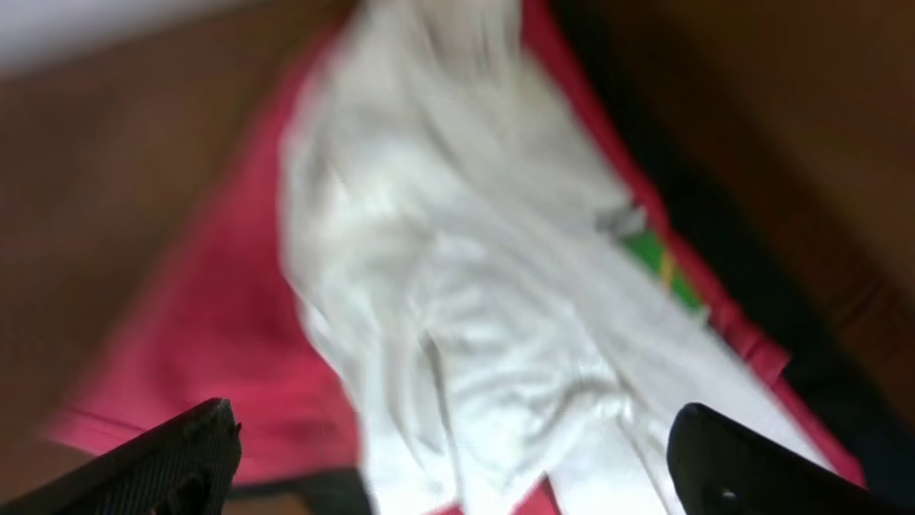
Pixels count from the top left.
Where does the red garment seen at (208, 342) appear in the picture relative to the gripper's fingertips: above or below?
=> The red garment seen at (208, 342) appears above the gripper's fingertips in the picture.
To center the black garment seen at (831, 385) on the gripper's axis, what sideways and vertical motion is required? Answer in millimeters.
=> Go 226 mm right and 114 mm down.
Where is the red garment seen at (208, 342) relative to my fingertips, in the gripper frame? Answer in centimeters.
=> It's 12.5 cm left, 6.6 cm down and 12.2 cm forward.
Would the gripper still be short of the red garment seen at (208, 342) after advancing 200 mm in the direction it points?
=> no
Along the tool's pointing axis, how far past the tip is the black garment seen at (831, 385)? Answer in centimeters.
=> Looks like 14.8 cm.
